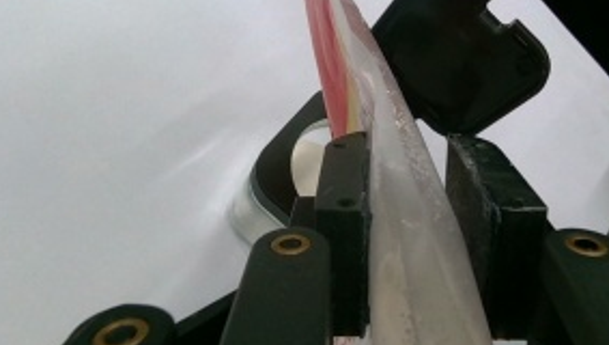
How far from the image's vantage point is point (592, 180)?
0.381 meters

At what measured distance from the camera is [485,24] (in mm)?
184

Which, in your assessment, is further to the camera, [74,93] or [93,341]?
[74,93]

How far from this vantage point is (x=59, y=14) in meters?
0.288

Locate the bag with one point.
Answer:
[392,188]

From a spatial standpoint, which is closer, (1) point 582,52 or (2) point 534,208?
(2) point 534,208

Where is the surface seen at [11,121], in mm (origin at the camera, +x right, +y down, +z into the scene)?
(-153, -27, 263)

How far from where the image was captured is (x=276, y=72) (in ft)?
1.055

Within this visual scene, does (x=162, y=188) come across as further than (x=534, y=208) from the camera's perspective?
Yes

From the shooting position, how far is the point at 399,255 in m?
0.080

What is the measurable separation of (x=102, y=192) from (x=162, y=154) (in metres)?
0.038

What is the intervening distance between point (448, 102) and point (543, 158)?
8.06 inches

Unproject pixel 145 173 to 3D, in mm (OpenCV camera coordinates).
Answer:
(-89, 0, 276)

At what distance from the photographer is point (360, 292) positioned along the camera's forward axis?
0.271 ft

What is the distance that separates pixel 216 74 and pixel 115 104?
0.206ft

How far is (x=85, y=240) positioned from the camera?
256mm

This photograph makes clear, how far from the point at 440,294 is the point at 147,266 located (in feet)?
0.716

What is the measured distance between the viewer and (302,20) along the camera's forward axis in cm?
34.1
